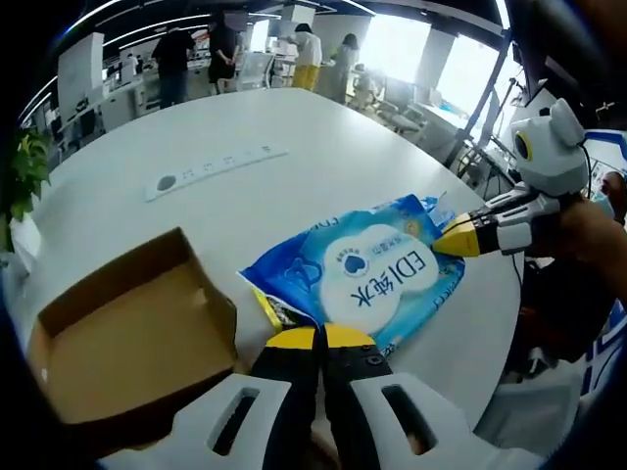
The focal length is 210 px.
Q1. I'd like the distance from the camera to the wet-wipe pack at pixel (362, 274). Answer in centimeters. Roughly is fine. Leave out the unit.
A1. 14

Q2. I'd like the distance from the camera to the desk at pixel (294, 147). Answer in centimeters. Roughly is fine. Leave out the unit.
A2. 42

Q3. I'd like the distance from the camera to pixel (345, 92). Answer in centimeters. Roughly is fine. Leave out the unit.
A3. 324

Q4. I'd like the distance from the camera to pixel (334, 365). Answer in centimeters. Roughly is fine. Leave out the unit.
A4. 7

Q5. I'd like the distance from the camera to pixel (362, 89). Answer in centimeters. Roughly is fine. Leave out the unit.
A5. 320

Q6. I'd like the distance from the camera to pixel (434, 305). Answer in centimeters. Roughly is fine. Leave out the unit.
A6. 14

